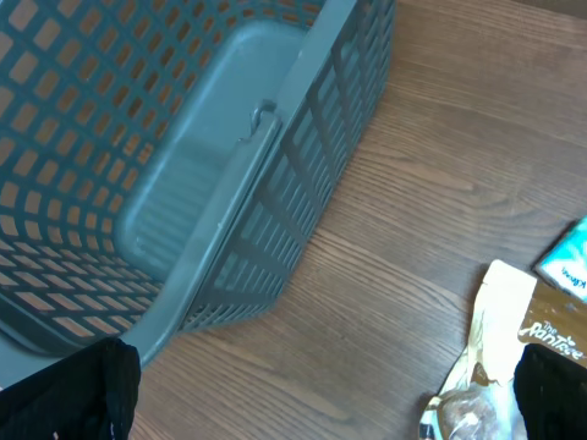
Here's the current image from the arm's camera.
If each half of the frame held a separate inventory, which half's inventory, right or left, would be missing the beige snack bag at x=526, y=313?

left

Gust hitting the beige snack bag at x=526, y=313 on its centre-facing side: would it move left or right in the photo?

right

